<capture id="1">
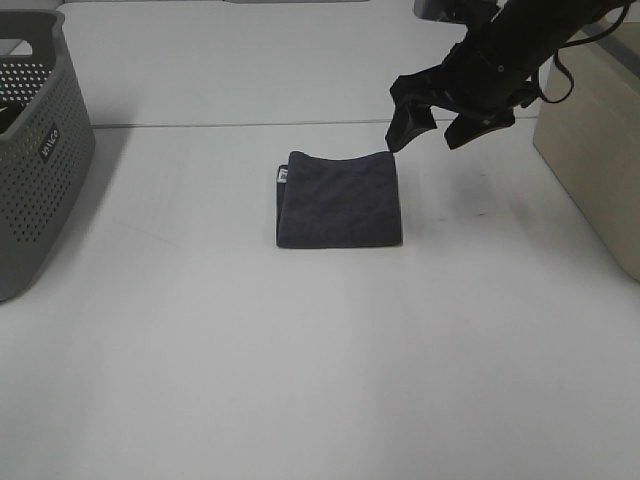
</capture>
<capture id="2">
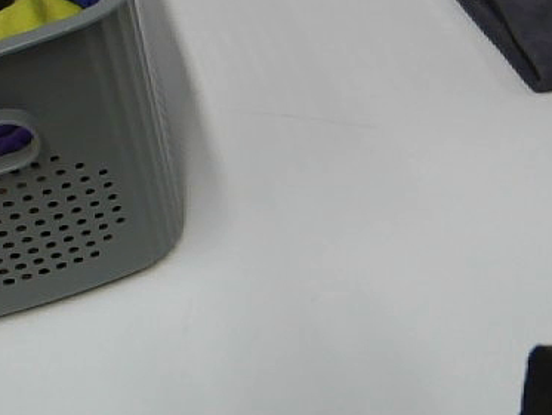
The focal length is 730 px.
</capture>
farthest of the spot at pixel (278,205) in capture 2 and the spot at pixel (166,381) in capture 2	the spot at pixel (278,205) in capture 2
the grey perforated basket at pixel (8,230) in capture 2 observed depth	37 cm
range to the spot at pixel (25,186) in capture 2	35 cm
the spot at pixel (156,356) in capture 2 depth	40 cm
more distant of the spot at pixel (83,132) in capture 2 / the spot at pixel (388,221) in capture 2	the spot at pixel (388,221) in capture 2
